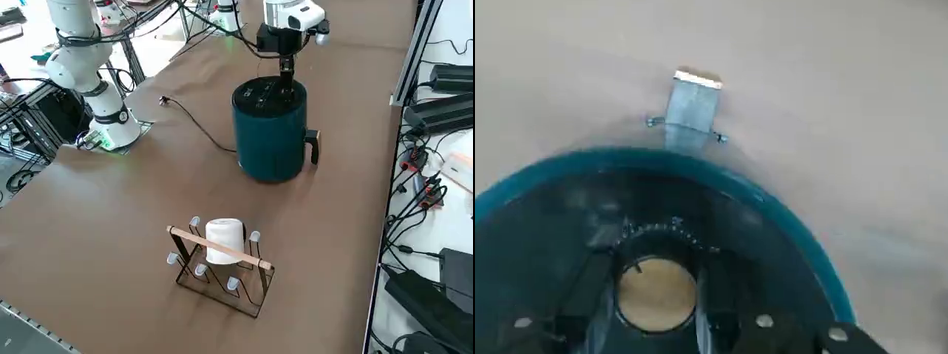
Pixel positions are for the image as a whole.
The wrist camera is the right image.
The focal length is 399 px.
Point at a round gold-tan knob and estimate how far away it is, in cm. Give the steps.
Position in the image: (655, 291)
Opposite edges: (628, 323), (684, 266)
Span in the image = √((684 − 628)² + (323 − 266)²) = 80 px
Actual span ≈ 3.1 cm
Distance from the camera = focal length × actual span ÷ span in the image = 399 × 3.1 ÷ 80 = 15.5 cm
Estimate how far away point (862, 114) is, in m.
0.423
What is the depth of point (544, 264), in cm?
17.1
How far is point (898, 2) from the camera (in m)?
0.413
